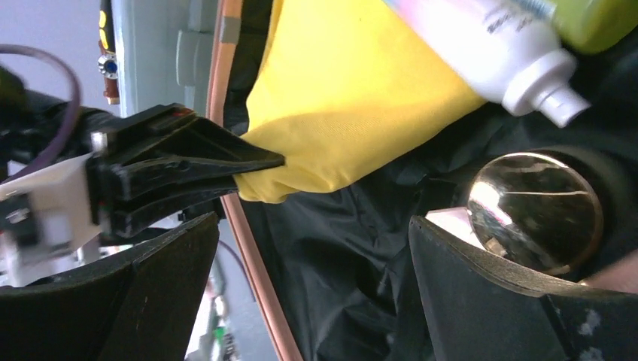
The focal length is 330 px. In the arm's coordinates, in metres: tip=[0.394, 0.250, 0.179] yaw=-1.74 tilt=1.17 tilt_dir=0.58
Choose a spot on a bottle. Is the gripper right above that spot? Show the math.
Bottle: pixel (488, 37)
Where the gripper would land: (461, 196)
Gap right in the picture ~ 0.023 m
Gap up in the picture ~ 0.088 m
Picture right, in the arm's axes = (cos(yaw), sin(yaw)) = (cos(-1.74), sin(-1.74)) = (-0.168, -0.986)
Picture up, in the arm's axes = (-sin(yaw), cos(yaw)) = (0.986, -0.168)
Move = gap right * picture right + gap up * picture up = 0.023 * (-0.168, -0.986) + 0.088 * (0.986, -0.168) = (0.083, -0.037) m
Target = tip + move = (0.394, 0.250) + (0.083, -0.037) = (0.477, 0.213) m
Length of the move = sqrt(0.083**2 + (-0.037)**2) = 0.091 m
Lined up (within 0.02 m)? 0.091 >= 0.02, so no
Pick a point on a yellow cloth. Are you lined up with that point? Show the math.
Yellow cloth: pixel (357, 94)
Where the gripper would land: (461, 196)
Gap right in the picture ~ -0.099 m
Gap up in the picture ~ 0.072 m
Picture right, in the arm's axes = (cos(yaw), sin(yaw)) = (cos(-1.74), sin(-1.74)) = (-0.168, -0.986)
Picture up, in the arm's axes = (-sin(yaw), cos(yaw)) = (0.986, -0.168)
Move = gap right * picture right + gap up * picture up = -0.099 * (-0.168, -0.986) + 0.072 * (0.986, -0.168) = (0.088, 0.086) m
Target = tip + move = (0.394, 0.250) + (0.088, 0.086) = (0.482, 0.336) m
Length of the move = sqrt(0.088**2 + 0.086**2) = 0.123 m
Lined up (within 0.02 m)? 0.123 >= 0.02, so no
